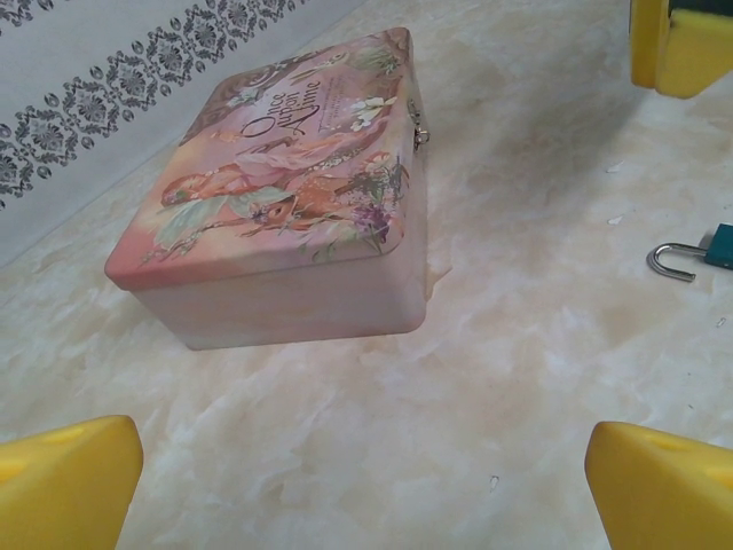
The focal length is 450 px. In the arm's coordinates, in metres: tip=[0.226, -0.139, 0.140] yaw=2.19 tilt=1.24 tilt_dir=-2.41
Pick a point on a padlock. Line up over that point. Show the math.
Padlock: pixel (712, 248)
Going straight down, the gripper lands: below the picture
Offset right in the picture ≈ 0.157 m
Offset up in the picture ≈ 0.138 m
Picture right, in the arm's axes = (cos(yaw), sin(yaw)) = (cos(2.19), sin(2.19)) = (-0.580, 0.814)
Picture up, in the arm's axes = (-sin(yaw), cos(yaw)) = (-0.814, -0.580)
Move = offset right * picture right + offset up * picture up = 0.157 * (-0.580, 0.814) + 0.138 * (-0.814, -0.580) = (-0.203, 0.048) m
Target = tip + move = (0.226, -0.139) + (-0.203, 0.048) = (0.023, -0.091) m
Length of the move = sqrt((-0.203)^2 + 0.048^2) = 0.209 m
Lined up to begin with (within 0.02 m)? 0.209 >= 0.02, so no
